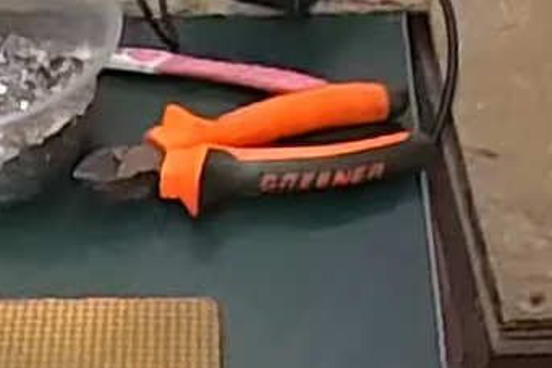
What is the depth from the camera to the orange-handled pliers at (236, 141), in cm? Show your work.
Edges: (78, 180), (427, 134)
Physical size across the line of sight ≈ 15.6 cm
Size in the image = sqrt((427 - 78)^2 + (180 - 134)^2) = 352 px
Focal length ≈ 1140 px
Distance = focal length * physical size / size in the image = 1140 * 15.6 / 352 = 50.5 cm
